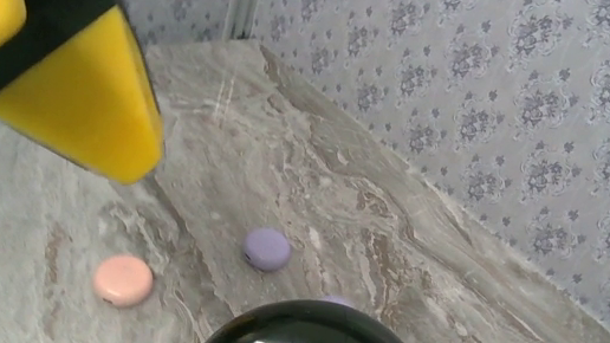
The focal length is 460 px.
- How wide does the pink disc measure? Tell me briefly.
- About 0.048 meters.
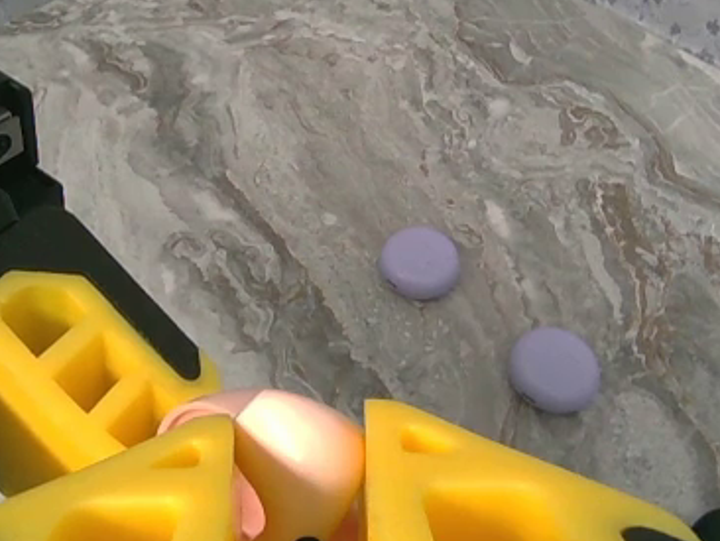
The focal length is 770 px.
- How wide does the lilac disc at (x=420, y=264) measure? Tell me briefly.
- About 0.048 meters.
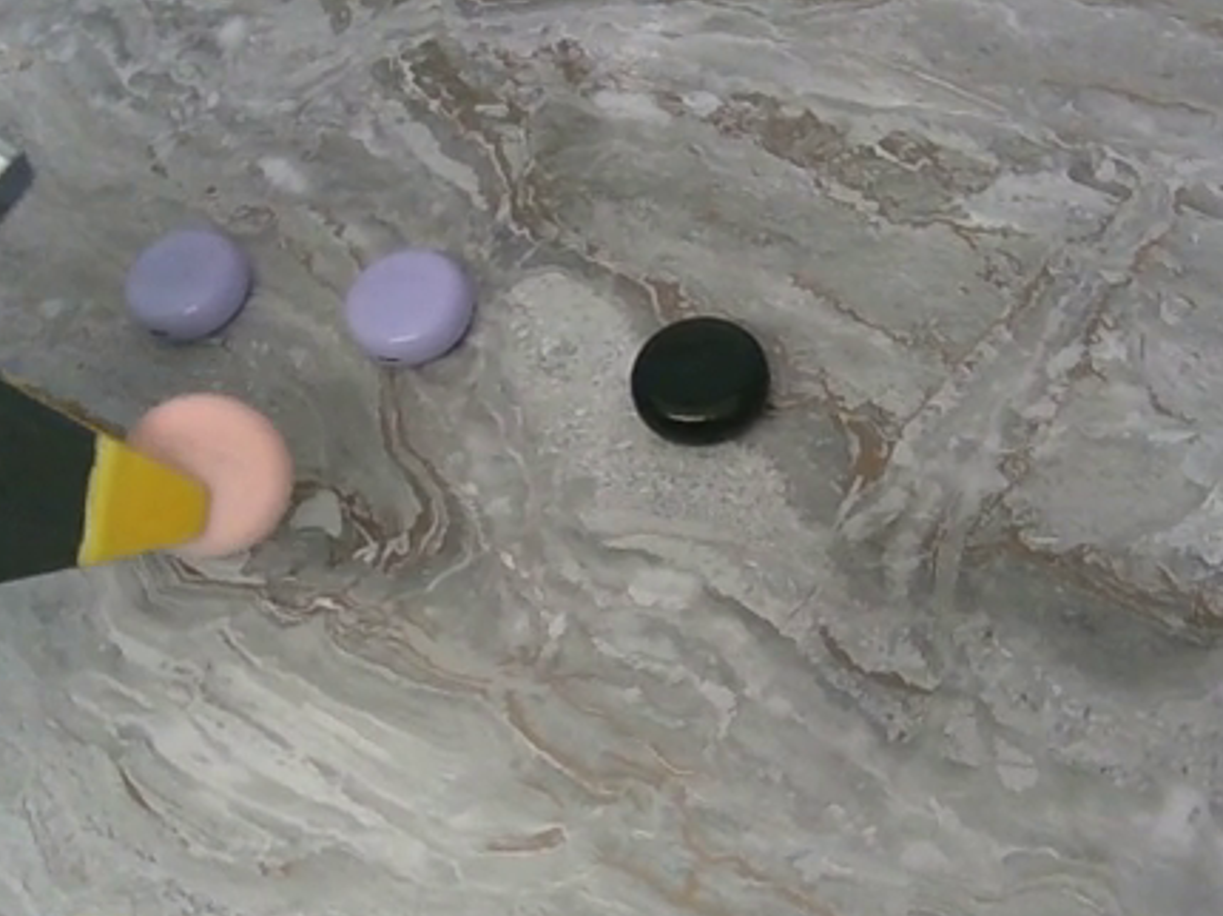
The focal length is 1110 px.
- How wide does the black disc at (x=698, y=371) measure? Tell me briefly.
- About 0.048 meters.
